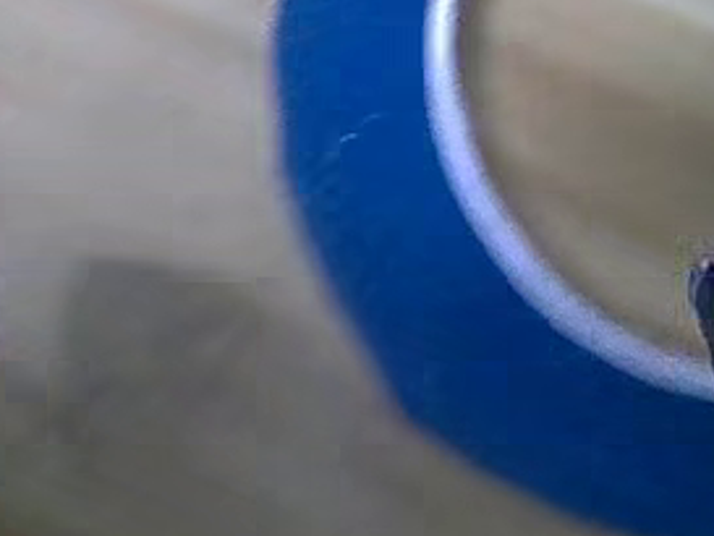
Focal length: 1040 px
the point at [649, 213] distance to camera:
13.5 cm.
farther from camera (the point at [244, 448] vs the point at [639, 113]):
The point at [639, 113].
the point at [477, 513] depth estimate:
12.1 cm.
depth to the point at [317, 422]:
12.0 cm.
